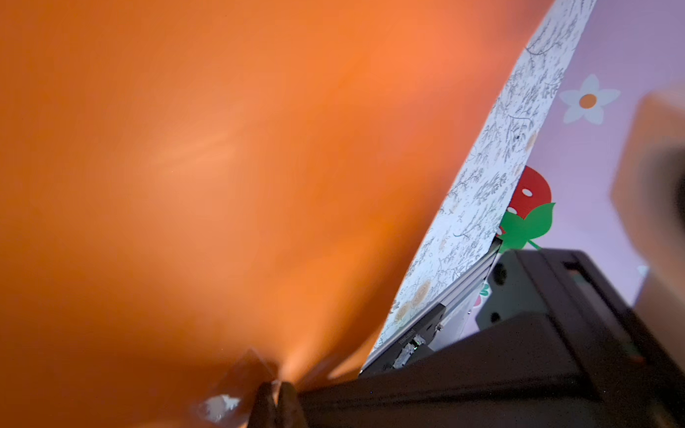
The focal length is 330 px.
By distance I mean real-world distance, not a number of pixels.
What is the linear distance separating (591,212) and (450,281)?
240 mm

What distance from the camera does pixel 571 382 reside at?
0.333ft

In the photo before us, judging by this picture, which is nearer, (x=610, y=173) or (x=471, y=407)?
(x=471, y=407)

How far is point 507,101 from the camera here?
381 mm

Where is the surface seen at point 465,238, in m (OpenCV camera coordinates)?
(0.160, 0.031, 0.494)

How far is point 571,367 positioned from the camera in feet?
0.336

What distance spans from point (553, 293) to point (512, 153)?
0.400 m

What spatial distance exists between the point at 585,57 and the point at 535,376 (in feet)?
1.861

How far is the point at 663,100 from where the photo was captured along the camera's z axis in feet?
1.652

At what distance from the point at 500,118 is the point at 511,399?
1.101ft

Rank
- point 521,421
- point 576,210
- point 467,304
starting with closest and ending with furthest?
point 521,421 → point 576,210 → point 467,304

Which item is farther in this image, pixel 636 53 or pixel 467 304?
pixel 467 304

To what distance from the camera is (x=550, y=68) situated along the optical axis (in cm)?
44.1

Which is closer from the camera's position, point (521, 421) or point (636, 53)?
point (521, 421)

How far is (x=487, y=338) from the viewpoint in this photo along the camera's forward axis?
0.110 meters

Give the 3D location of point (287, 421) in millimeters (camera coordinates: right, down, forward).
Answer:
(-13, 45, 76)

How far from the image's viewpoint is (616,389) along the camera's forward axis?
100 millimetres

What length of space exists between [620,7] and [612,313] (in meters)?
0.534

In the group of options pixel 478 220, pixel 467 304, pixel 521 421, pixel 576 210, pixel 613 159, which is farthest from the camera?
pixel 467 304

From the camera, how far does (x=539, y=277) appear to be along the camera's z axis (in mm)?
124

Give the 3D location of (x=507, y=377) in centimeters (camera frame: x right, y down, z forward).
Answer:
(4.3, 4.1, 10.1)

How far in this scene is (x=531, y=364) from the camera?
103 millimetres

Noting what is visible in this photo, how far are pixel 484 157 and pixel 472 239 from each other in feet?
0.506
